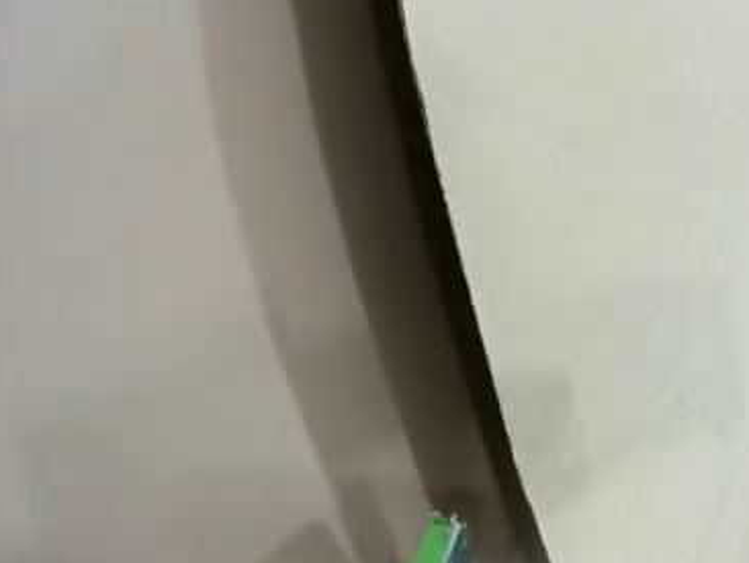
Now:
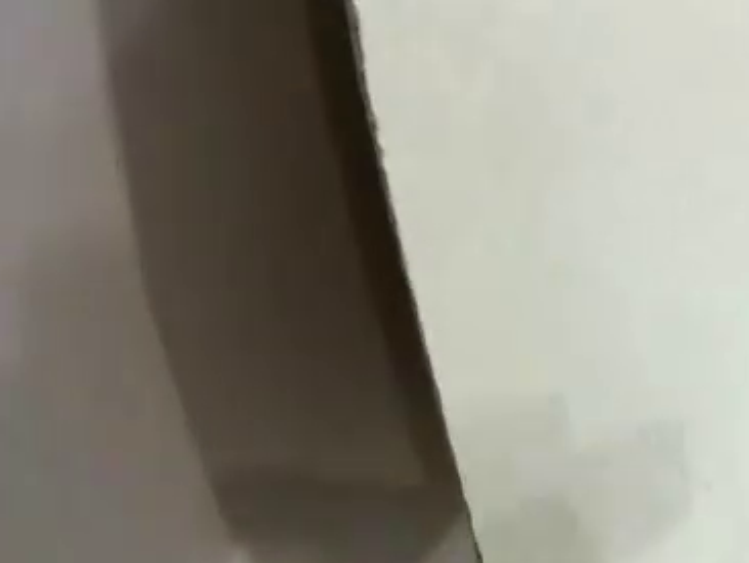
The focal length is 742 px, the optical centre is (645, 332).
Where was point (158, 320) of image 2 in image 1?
[377, 367]
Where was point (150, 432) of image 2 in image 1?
[380, 466]
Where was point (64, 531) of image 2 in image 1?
out of view
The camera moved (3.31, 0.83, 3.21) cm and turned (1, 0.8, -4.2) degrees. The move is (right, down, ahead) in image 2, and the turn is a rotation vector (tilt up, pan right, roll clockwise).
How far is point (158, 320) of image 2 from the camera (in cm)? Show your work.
Match in image 1: (377, 367)
Lens distortion: too large to triangulate
Depth ≈ 12.2 cm
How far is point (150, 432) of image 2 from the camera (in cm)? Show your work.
Match in image 1: (380, 466)
Lens distortion: too large to triangulate
Depth ≈ 11.9 cm
